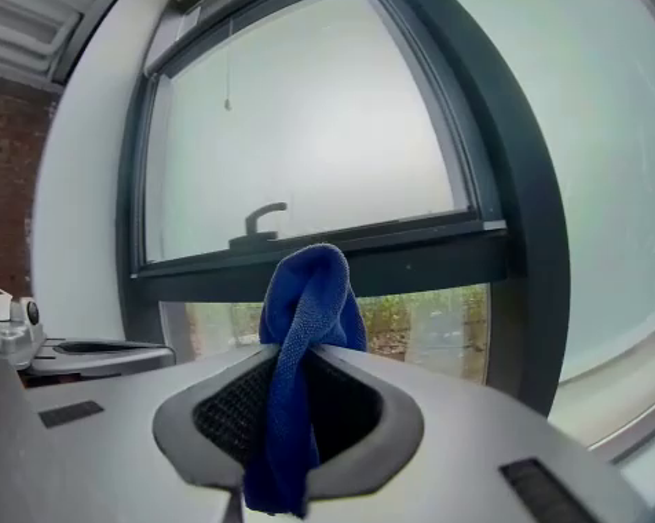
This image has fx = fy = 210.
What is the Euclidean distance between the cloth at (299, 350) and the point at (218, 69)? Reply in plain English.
That's roughly 77.6 cm.
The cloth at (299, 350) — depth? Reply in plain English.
Close to 10.2 cm.
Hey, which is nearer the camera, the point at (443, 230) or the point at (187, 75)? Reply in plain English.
It looks like the point at (443, 230) is nearer.
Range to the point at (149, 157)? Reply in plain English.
It's about 47.8 cm away.
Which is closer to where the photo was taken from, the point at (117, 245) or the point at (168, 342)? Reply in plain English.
I'd say the point at (117, 245).
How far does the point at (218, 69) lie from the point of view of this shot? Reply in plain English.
About 42.5 cm from the camera.
